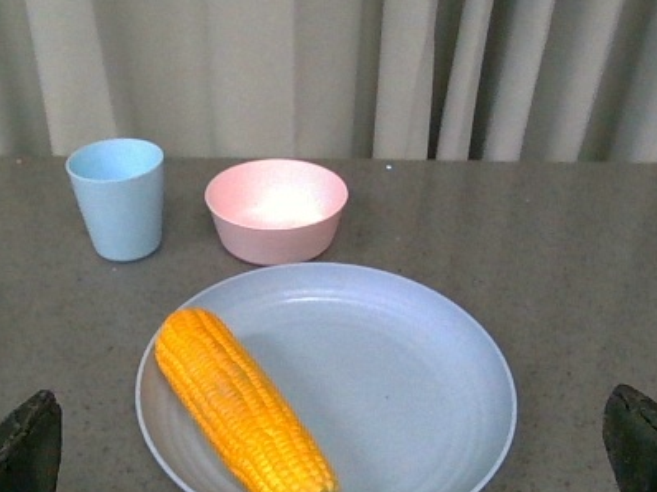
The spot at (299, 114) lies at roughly 27.0 inches from the camera.
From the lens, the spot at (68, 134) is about 27.1 inches away.
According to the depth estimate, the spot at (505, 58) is 26.2 inches from the camera.
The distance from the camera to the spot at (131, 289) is 19.9 inches.
